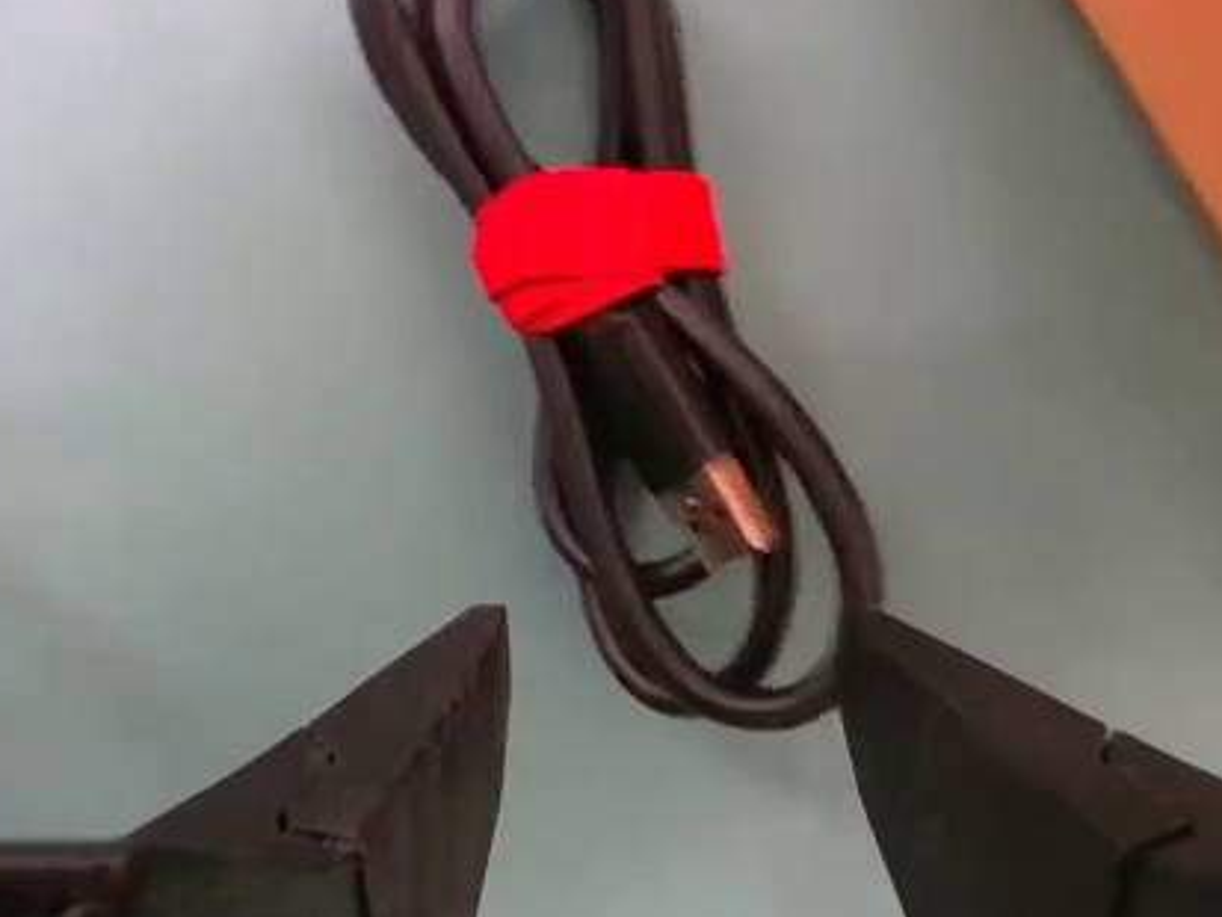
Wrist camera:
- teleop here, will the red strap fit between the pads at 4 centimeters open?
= yes
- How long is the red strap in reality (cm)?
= 3.1
